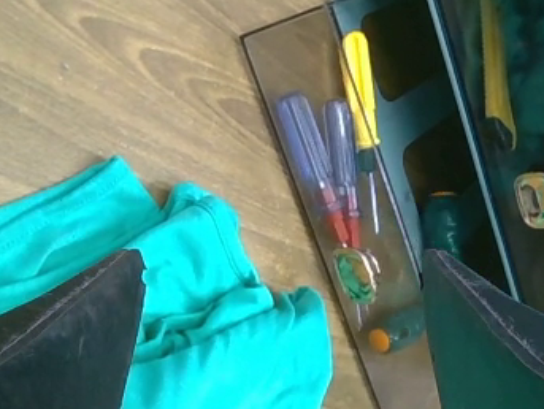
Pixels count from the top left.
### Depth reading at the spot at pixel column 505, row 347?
88 mm

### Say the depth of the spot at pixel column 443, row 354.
128 mm

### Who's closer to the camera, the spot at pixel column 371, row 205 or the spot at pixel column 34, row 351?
the spot at pixel column 34, row 351

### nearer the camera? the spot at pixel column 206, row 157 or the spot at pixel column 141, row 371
the spot at pixel column 141, row 371

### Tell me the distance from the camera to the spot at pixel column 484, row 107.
410 mm

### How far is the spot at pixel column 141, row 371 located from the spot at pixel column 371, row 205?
220 mm

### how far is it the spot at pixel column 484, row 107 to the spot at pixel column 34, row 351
373 mm

